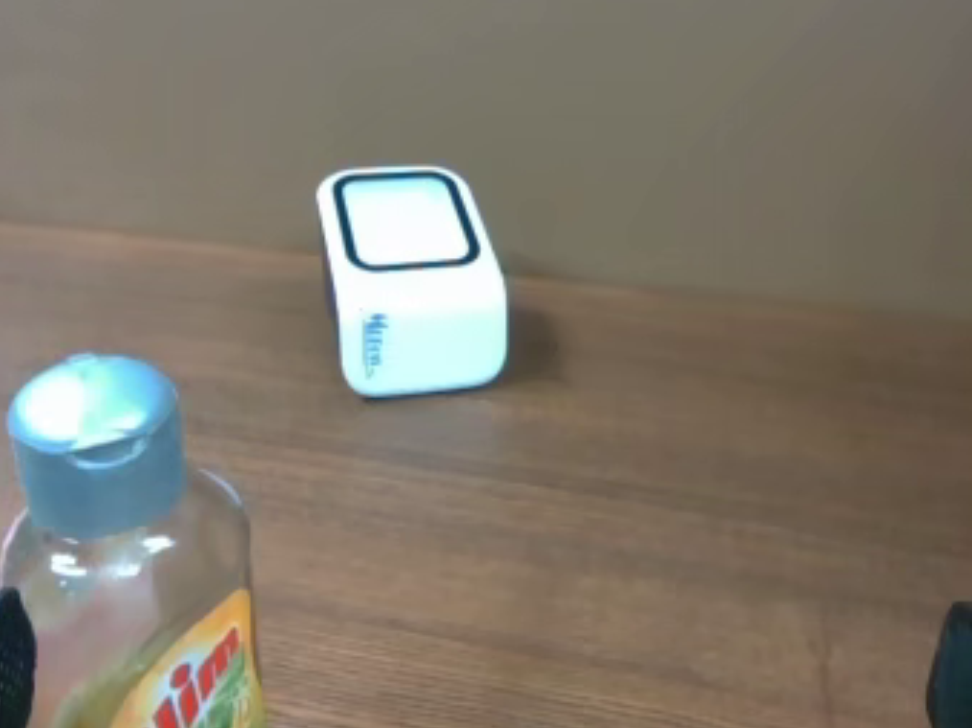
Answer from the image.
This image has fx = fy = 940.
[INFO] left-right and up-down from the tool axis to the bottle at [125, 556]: 7.2 cm left / 5.2 cm down
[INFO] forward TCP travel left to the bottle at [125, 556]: 7.6 cm
